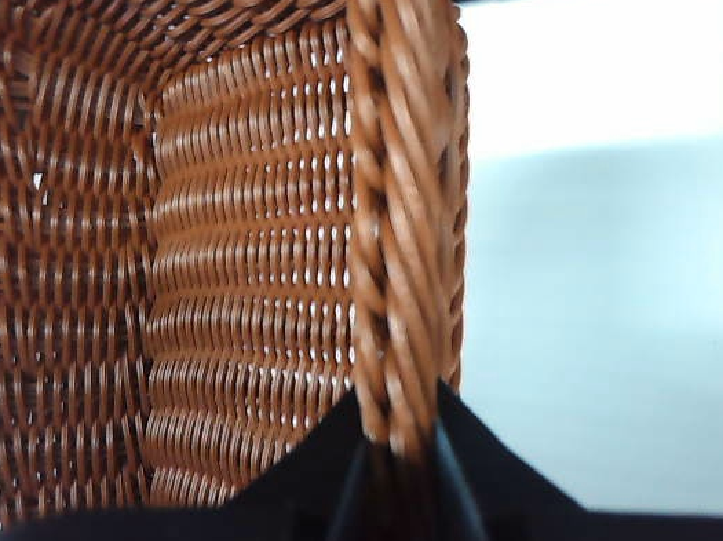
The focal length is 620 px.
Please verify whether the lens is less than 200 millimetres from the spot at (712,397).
No
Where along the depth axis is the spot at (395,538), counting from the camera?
105 millimetres
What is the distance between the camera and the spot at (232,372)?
223 millimetres
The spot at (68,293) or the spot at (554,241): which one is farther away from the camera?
The spot at (554,241)
